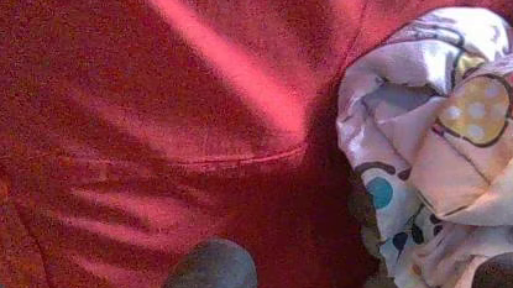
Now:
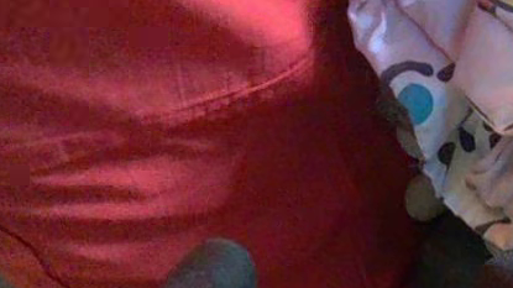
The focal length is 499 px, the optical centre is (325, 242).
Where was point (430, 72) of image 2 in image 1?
[393, 171]
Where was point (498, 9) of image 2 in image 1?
[446, 133]
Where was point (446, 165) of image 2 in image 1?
[399, 250]
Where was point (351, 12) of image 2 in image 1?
[339, 122]
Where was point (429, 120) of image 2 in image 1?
[388, 206]
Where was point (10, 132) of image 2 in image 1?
[71, 150]
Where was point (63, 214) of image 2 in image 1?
[83, 227]
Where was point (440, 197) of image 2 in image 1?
[391, 277]
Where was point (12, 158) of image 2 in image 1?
[64, 171]
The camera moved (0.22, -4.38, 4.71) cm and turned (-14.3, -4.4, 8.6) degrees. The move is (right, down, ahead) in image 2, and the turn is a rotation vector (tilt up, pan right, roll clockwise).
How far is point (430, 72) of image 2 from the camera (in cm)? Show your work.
Match in image 1: (393, 171)
Lens distortion: small
Corrected for the turn = (393, 171) rotated by (14.3, 4.4, -8.6) degrees = (417, 21)
Parallax in y = 21 - 72 = -51 px
Pixels from centre = 21 - 242 = -221 px
Depth = (focal length * move down - pixels from centre * move ahead) / parallax = (499 * (-4.38) - (-221) * 4.71) / (-51) = (-2185.62 - (-1040.91)) / (-51) = -1144.71 / (-51) = 22.4 cm
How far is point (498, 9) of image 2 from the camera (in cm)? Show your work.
Match in image 1: (446, 133)
Lens distortion: small
Corrected for the turn = (446, 133) rotated by (14.3, 4.4, -8.6) degrees = (472, -35)
Parallax in y = -35 - 9 = -44 px
Pixels from centre = -35 - 242 = -277 px
Depth = (focal length * move down - pixels from centre * move ahead) / parallax = (499 * (-4.38) - (-277) * 4.71) / (-44) = (-2185.62 - (-1304.67)) / (-44) = -880.95 / (-44) = 20.0 cm
